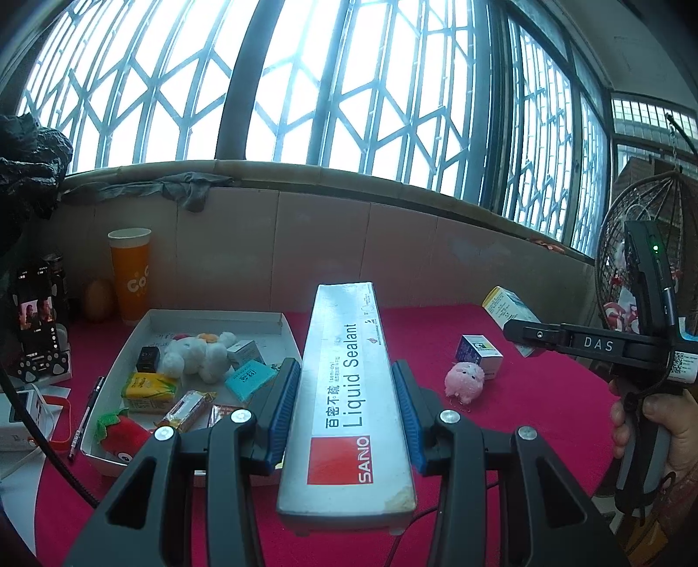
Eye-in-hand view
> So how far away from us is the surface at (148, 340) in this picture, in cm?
36.5 cm
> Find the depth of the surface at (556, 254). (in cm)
96.6 cm
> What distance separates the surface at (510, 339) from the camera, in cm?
17.9 cm
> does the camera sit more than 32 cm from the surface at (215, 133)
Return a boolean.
true
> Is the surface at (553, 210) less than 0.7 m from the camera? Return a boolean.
false
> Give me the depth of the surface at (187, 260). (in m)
0.477 m
